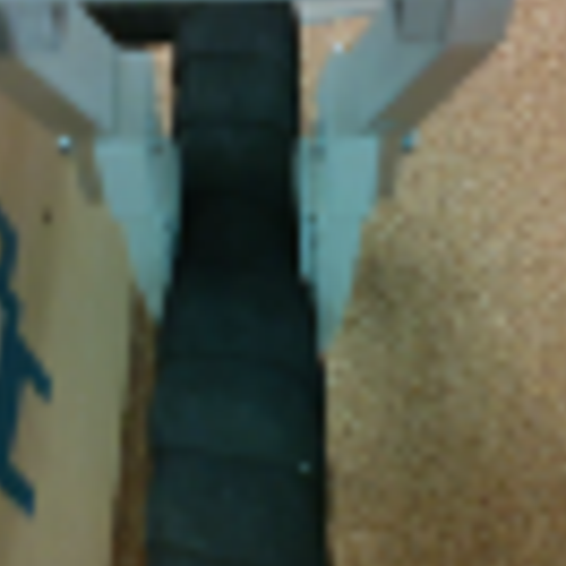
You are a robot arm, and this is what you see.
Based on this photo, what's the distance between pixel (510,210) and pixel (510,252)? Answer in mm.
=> 22 millimeters.
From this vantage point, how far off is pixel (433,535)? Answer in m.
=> 0.286 meters.
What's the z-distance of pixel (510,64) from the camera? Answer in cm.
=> 40.7 centimeters.
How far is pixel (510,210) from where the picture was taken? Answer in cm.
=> 35.9 centimeters.
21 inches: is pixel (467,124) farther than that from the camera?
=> No.
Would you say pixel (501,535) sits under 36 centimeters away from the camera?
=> Yes.
